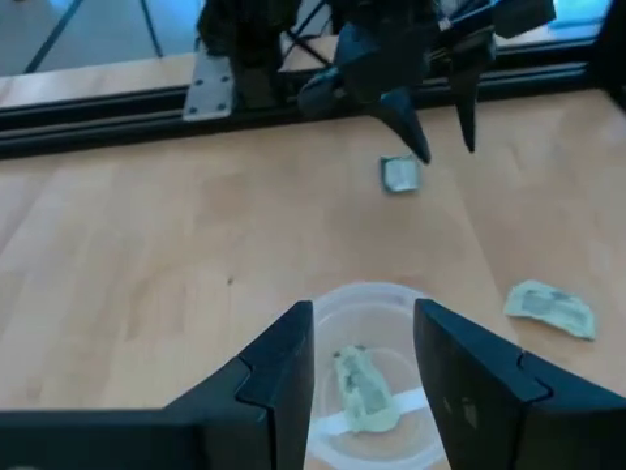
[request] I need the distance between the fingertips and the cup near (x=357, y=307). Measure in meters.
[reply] 0.15
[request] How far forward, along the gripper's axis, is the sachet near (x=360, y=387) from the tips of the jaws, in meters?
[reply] 0.11
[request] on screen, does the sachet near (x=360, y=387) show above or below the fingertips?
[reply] below
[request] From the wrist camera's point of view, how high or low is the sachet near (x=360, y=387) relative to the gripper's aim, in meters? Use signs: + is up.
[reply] -0.12
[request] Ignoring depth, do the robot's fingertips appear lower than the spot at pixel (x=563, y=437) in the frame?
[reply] no
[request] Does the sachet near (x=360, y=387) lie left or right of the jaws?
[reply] right
